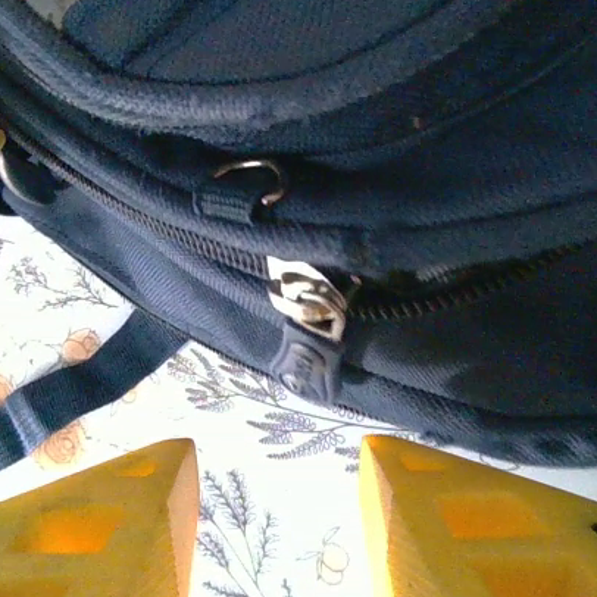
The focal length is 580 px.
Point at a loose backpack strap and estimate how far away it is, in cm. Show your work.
Pixel: (47, 403)
Edge pixels: (37, 378), (67, 424)
Size in the image = √((67 - 37)² + (424 - 378)²) = 55 px
True size ≈ 2.2 cm
Depth = focal length · true size / size in the image = 580 · 2.2 / 55 = 23.2 cm
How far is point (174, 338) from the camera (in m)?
0.220
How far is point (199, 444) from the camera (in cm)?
21.4
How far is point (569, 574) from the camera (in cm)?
5.8
